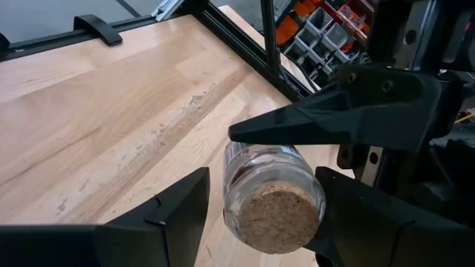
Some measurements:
Before the grasp: does the cork lid fit within a 4.7 cm grip aperture?
yes
What's the camera depth reading for the jar, in cm? Leave out the unit.
8
